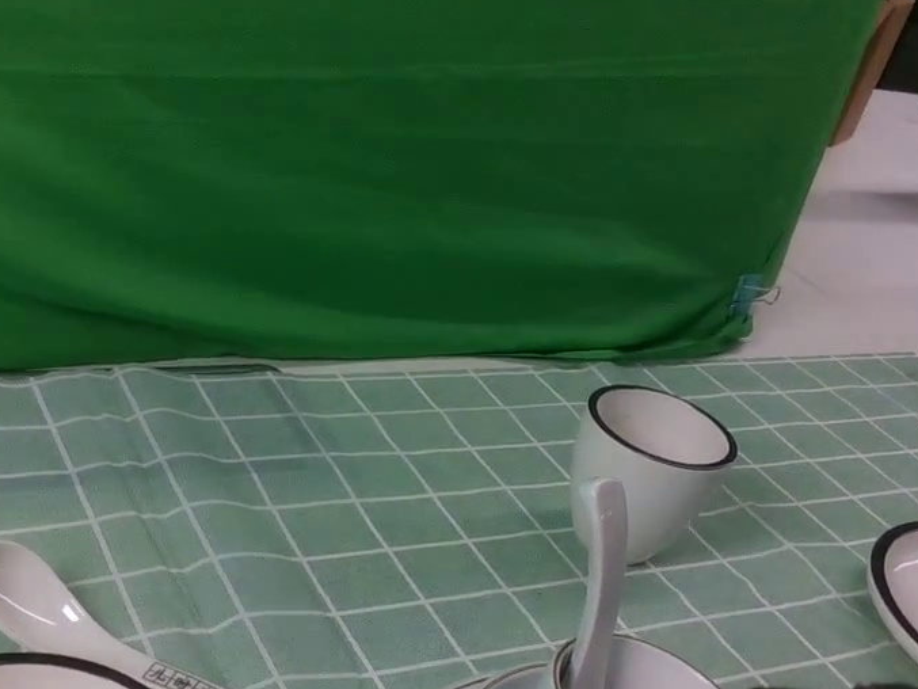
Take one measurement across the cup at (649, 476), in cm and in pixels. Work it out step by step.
True size ≈ 7.2 cm
Opposite edges: (580, 429), (699, 510)
Apparent size = sqrt((699 - 580)^2 + (510 - 429)^2) = 144 px
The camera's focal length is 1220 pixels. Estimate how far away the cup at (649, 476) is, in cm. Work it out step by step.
Depth = focal length * true size / apparent size = 1220 * 7.2 / 144 = 61.0 cm
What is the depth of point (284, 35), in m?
0.629
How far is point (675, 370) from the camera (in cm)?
85.7
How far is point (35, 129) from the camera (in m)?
0.599
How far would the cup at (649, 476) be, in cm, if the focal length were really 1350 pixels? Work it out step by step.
Depth = focal length * true size / apparent size = 1350 * 7.2 / 144 = 67.5 cm
